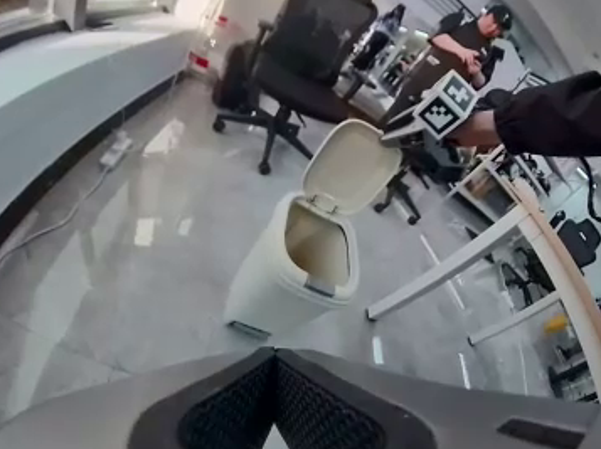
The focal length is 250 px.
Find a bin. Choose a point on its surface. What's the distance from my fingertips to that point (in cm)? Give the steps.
Where the fingertips would meet: pixel (287, 340), depth ≈ 11.0 cm
Bin: pixel (298, 271), depth ≈ 47.1 cm
Ahead = object depth - fingertip depth = 47.1 - 11.0 = 36.1 cm
Right of the fingertips ≈ 4.7 cm
Down from the fingertips ≈ 3.6 cm
Distance = √(ahead² + right² + down²) = √(36.1² + 4.7² + 3.6²) = 36.6 cm
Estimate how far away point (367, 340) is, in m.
0.923
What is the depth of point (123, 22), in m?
0.928
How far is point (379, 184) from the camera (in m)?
0.584
